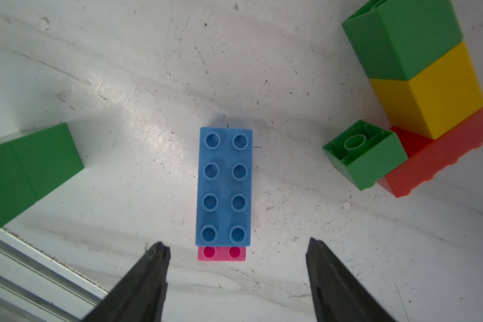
Would moving the gripper rightward in the image take it from the green brick located at <402, 30> toward the blue brick located at <223, 217>?
A. yes
B. no
B

Copying the photo's arrangement of the blue brick located at <223, 217> and the green brick located at <402, 30> onto a shelf, which side would the green brick located at <402, 30> occupy, right or left?
A. left
B. right
B

